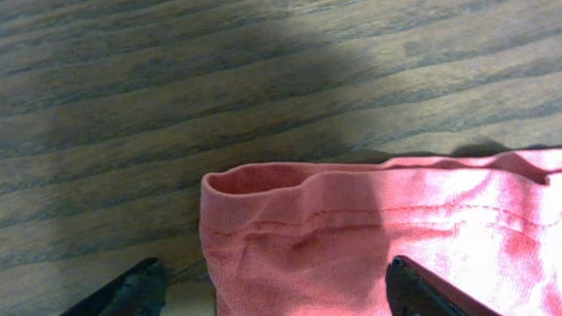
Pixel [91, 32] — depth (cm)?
That's 9.2 cm.

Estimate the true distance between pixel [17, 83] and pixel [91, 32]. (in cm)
Around 2.6 cm, point to point.

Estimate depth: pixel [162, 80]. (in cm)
Pixel [162, 80] sits about 9.5 cm away.

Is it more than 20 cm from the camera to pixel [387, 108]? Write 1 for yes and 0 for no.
0

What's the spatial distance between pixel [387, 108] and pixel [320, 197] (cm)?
I get 3.8 cm.

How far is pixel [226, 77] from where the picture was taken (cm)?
Somewhere near 9.7 cm.

